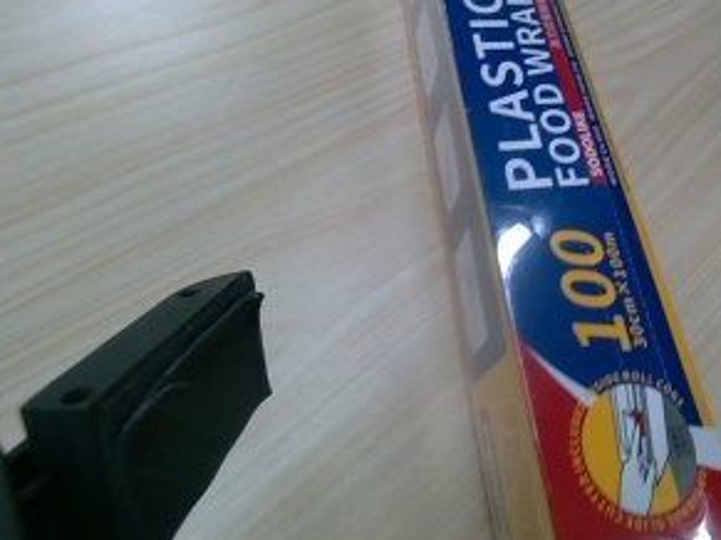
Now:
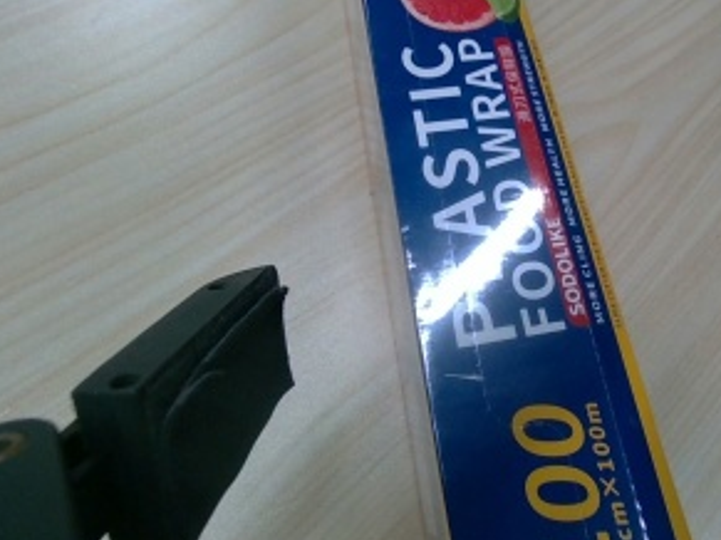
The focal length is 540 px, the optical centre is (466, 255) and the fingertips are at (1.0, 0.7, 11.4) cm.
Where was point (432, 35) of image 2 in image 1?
out of view
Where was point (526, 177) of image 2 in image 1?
[558, 83]
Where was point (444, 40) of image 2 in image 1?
out of view
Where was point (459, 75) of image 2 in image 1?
[507, 13]
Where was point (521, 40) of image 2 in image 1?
out of view
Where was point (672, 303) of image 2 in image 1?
[664, 225]
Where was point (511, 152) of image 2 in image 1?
[546, 66]
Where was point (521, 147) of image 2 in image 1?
[554, 63]
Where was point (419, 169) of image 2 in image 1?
[479, 72]
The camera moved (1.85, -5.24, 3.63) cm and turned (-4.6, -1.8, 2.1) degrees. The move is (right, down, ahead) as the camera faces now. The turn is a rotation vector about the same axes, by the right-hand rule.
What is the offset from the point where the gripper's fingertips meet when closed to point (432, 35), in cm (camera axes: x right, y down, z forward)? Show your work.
Match in image 1: out of view, so can't triangulate
Depth by eye ≈ 14.8 cm
Right of the camera = (x - centre x) × depth / focal length = (432 - 466) × 14.8 / 540 = -0.9 cm
Down from the camera = (y - centre y) × depth / focal length = (35 - 255) × 14.8 / 540 = -6.0 cm
From the fingertips = (right, down, depth) - fingertips = (-0.9, -6.0, 14.8) - (1.0, 0.7, 11.4) = (-1.9, -6.7, 3.4) cm
If I closed now, would that point be between the fingertips? no
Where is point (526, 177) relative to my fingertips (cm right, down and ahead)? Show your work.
Match in image 1: (558, 83)
Lens distortion: small
With the camera's turn undone = (558, 83) rotated by (4.6, 1.8, -2.1) degrees = (571, 29)
Parallax in y = 29 - 177 = -148 px
Pixels from centre = 29 - 255 = -226 px
Depth = (focal length × move down - pixels from centre × move ahead) / parallax = (540 × (-5.24) - (-226) × 3.63) / (-148) = (-2829.6 - (-820.38)) / (-148) = -2009.22 / (-148) = 13.6 cm
Right of the camera = (x - centre x) × depth / focal length = (526 - 466) × 13.6 / 540 = 1.5 cm
Down from the camera = (y - centre y) × depth / focal length = (177 - 255) × 13.6 / 540 = -2.0 cm
From the fingertips = (right, down, depth) - fingertips = (1.5, -2.0, 13.6) - (1.0, 0.7, 11.4) = (0.5, -2.7, 2.2) cm
If I closed now, would that point be between the fingertips? no
